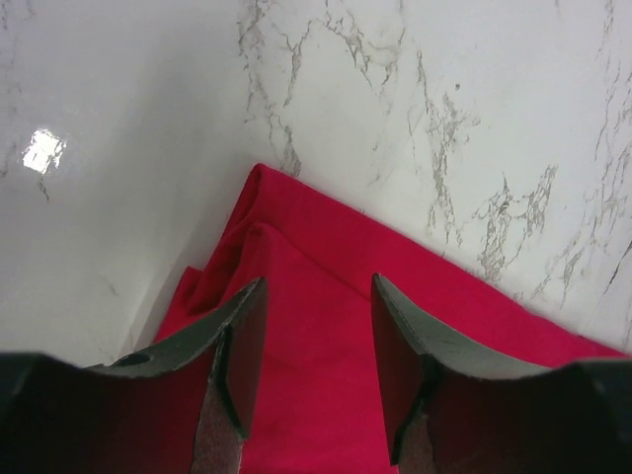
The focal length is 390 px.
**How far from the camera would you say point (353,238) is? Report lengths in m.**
roughly 0.201 m

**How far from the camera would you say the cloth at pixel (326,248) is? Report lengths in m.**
roughly 0.194 m

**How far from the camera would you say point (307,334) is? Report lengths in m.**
roughly 0.201 m

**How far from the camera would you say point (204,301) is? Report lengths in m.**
roughly 0.165 m

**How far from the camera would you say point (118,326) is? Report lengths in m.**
roughly 0.164 m

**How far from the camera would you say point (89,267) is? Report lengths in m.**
roughly 0.153 m

